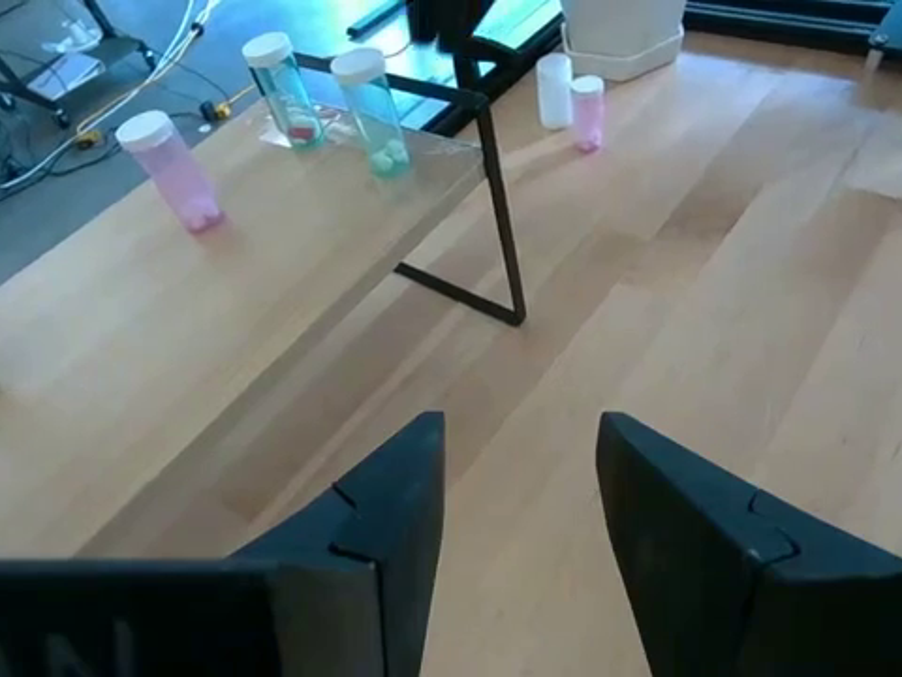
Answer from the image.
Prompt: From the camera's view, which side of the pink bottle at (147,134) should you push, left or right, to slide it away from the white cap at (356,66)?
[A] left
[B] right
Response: B

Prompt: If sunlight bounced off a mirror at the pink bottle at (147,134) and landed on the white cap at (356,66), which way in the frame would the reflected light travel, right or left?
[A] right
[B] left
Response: A

